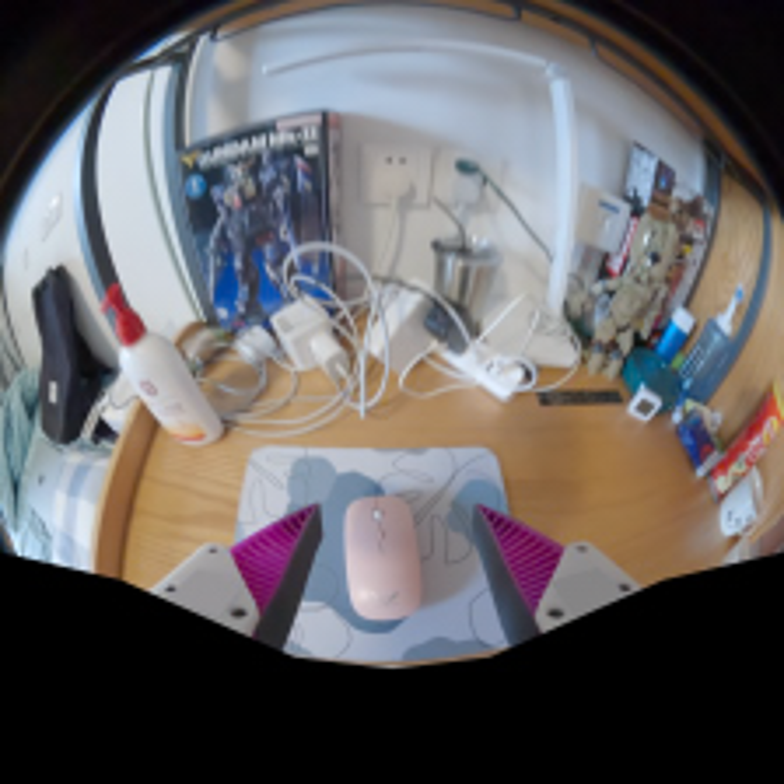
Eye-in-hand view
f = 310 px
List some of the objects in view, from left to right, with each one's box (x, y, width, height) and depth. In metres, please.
- white pump bottle: [102, 284, 122, 160]; 0.212 m
- Gundam model box: [178, 112, 165, 220]; 0.270 m
- white charging cable: [231, 378, 126, 60]; 0.351 m
- mouse pad: [234, 448, 274, 214]; 0.287 m
- white power adapter: [270, 298, 80, 87]; 0.350 m
- pink computer mouse: [343, 497, 77, 123]; 0.215 m
- white power adapter: [368, 284, 66, 90]; 0.317 m
- white charging cable: [378, 182, 35, 94]; 0.393 m
- metal cup: [430, 238, 70, 98]; 0.341 m
- white power strip: [441, 343, 84, 59]; 0.343 m
- beige robot figure: [588, 252, 84, 126]; 0.286 m

